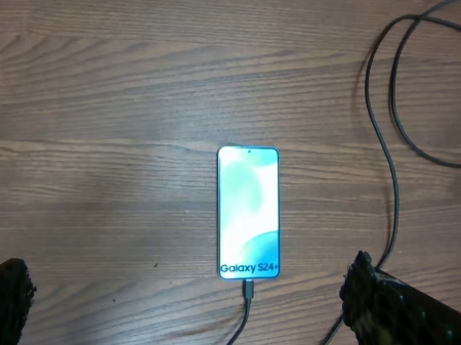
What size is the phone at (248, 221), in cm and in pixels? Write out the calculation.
Real size: about 15.7 cm
Endpoints: (248, 146), (249, 278)
Size in pixels = sqrt((249 - 248)^2 + (278 - 146)^2) = 132 px
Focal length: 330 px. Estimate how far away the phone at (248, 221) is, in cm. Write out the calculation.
Depth = focal length * real size / size in pixels = 330 * 15.7 / 132 = 39.2 cm
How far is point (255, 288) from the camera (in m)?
0.404
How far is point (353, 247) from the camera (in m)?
0.426
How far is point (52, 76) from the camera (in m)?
0.382
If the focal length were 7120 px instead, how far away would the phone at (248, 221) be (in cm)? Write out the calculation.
Depth = focal length * real size / size in pixels = 7120 * 15.7 / 132 = 846.8 cm
